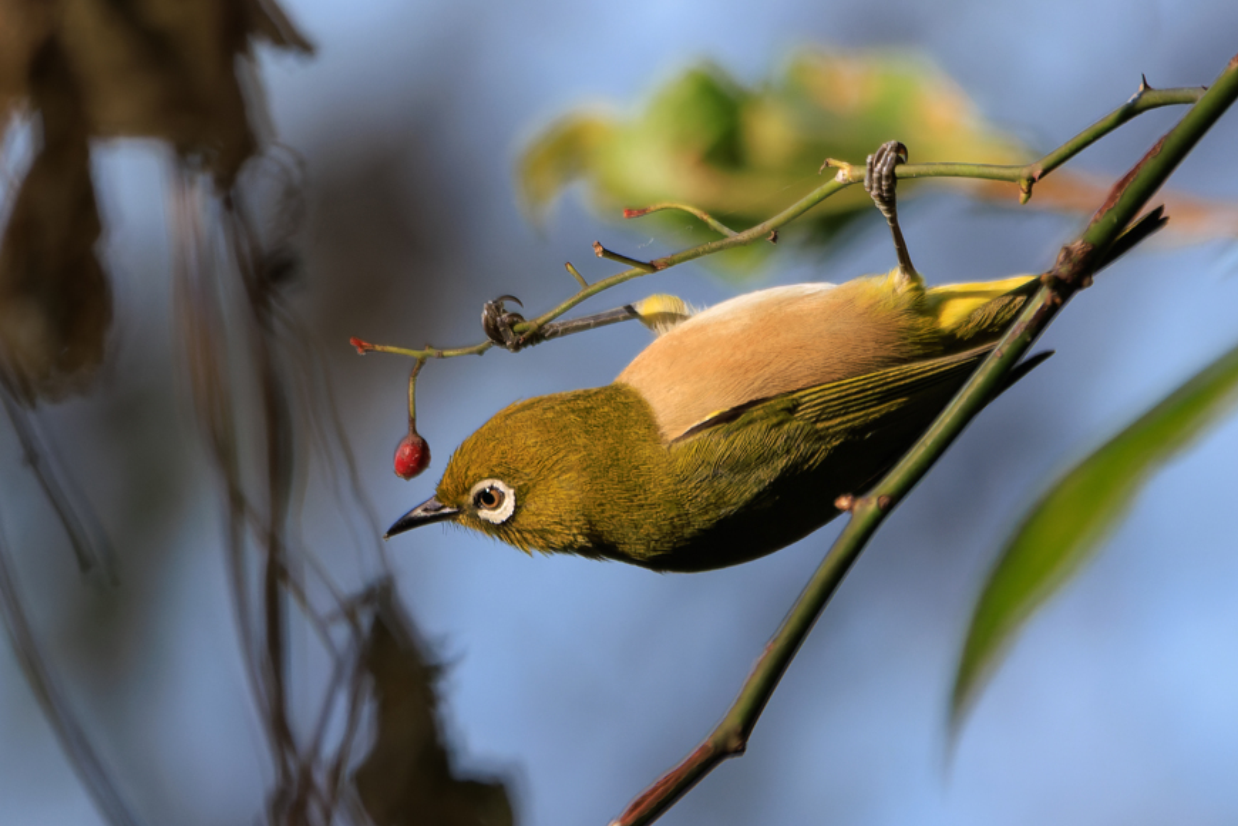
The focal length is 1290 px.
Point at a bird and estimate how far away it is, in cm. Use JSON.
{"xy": [732, 417], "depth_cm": 18.0}
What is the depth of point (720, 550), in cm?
17.8
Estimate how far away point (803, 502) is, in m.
0.179
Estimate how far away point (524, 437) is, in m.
0.179
